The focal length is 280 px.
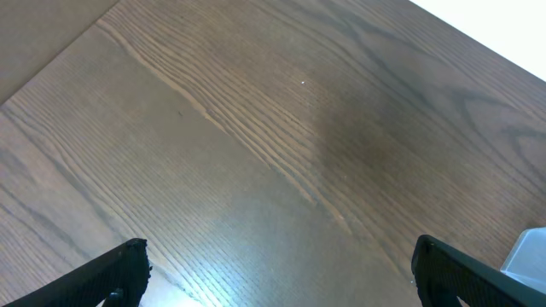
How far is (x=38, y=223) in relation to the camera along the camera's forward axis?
1.204 ft

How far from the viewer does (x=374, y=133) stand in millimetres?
384

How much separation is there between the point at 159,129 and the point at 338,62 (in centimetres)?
27.9

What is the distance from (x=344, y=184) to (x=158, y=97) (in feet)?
0.967

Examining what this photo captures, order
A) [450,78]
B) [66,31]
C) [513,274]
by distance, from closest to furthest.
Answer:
[513,274] → [450,78] → [66,31]

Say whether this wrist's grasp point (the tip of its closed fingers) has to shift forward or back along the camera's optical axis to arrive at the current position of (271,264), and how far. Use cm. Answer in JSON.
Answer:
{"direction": "forward", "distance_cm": 25.1}

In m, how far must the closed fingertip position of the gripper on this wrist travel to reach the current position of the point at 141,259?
0.044

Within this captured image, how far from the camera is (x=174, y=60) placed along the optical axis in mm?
423

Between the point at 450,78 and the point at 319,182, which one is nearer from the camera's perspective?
the point at 319,182

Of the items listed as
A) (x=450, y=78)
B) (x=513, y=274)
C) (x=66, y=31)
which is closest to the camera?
(x=513, y=274)

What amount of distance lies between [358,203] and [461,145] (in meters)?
0.165

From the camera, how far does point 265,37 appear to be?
0.429m

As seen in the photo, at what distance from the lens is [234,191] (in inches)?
14.56

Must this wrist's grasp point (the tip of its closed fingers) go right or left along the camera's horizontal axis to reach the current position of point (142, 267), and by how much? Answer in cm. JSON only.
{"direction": "left", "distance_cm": 4.4}

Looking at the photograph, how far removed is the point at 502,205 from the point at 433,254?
1.213ft

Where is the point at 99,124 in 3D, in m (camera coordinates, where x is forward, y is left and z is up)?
(0.400, 0.256, 0.043)

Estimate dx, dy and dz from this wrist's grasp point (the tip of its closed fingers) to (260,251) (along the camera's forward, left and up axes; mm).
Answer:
(255, 17, -90)

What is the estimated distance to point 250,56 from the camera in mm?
421

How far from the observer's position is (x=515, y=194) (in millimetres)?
358

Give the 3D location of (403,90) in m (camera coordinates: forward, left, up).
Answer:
(0.399, -0.185, 0.091)

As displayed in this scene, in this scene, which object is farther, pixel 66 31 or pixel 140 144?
pixel 66 31

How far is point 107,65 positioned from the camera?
0.425 meters

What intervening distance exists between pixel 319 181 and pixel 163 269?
22.9 centimetres

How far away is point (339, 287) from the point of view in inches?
13.26

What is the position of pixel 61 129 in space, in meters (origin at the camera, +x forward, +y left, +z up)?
(0.400, 0.311, 0.036)

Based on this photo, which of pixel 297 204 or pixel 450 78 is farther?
pixel 450 78

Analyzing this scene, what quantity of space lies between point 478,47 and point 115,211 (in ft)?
1.880
